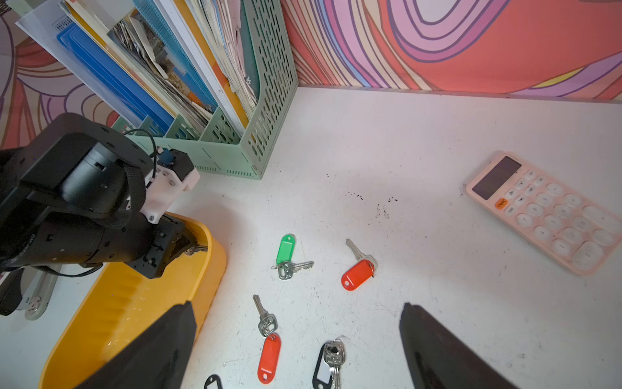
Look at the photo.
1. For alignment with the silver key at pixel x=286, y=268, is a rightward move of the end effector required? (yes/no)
no
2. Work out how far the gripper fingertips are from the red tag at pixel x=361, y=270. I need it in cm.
roughly 22.0 cm
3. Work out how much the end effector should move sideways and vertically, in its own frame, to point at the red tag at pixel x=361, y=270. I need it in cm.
right by 8.1 cm, down by 13.0 cm
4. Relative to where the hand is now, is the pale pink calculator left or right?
right
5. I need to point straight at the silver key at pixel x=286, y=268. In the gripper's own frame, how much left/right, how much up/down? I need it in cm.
left by 2.3 cm, down by 14.7 cm
